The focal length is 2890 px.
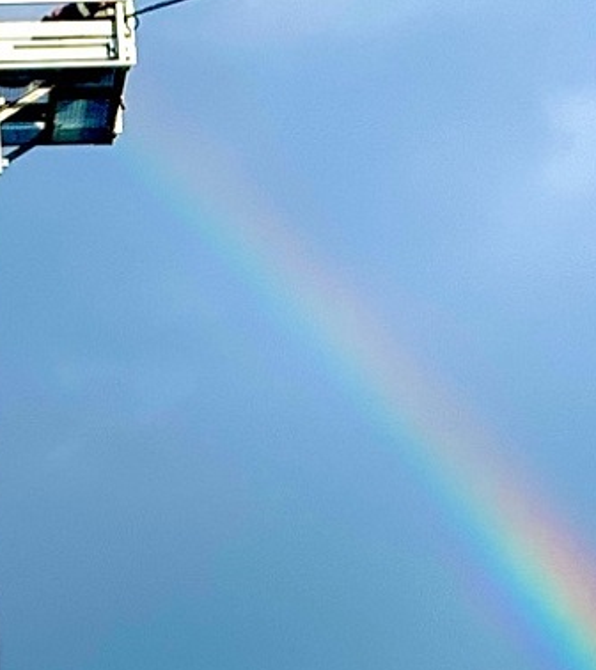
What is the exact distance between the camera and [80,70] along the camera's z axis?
44243 millimetres

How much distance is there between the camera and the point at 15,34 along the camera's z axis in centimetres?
4425

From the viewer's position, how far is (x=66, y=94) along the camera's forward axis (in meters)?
44.8

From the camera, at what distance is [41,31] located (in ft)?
146

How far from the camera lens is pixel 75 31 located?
44448 millimetres

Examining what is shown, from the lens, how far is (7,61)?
44052 millimetres

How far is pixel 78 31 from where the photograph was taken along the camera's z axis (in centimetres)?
4445

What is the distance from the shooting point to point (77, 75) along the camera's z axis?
1749 inches

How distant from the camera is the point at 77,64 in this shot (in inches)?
1738
